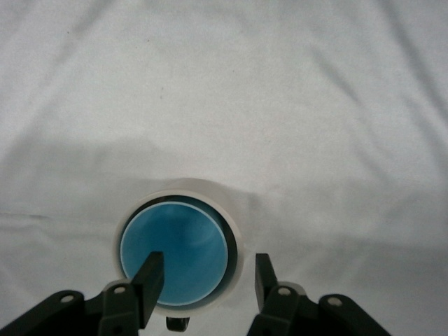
(1) Which way, and how far, should the hand shift sideways to be centered on the white mug located at (234,231) in centimeters? Tell me briefly.
Solution: Should be 1.6 cm right.
(2) Which way, and how far, should the hand shift sideways to be centered on the blue cup located at (173,260) in centimeters? Tell me briefly.
Solution: Should be 2.7 cm left.
(3) How should the TCP move vertically in its camera image, up or down, to point straight at the white mug located at (234,231)? Tell me briefly.
Solution: Up from the camera's view.
(4) Question for the scene: gripper goes 4.6 cm ahead in its facing direction — is the blue cup located at (173,260) still beyond it? Answer yes or no.
Solution: no
